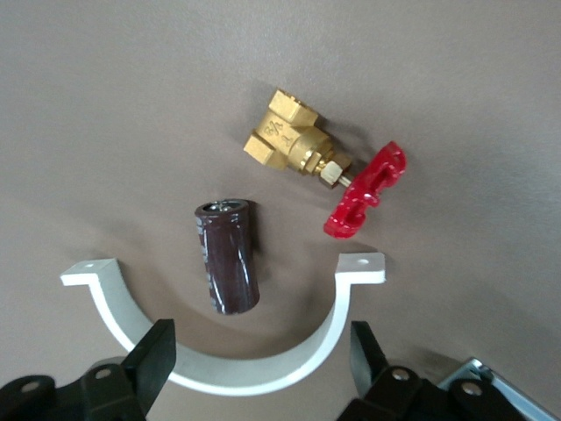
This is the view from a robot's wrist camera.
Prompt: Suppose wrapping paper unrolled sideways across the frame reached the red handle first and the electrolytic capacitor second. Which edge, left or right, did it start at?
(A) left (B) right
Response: (B)

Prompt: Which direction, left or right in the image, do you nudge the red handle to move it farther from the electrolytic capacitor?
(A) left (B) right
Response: (B)

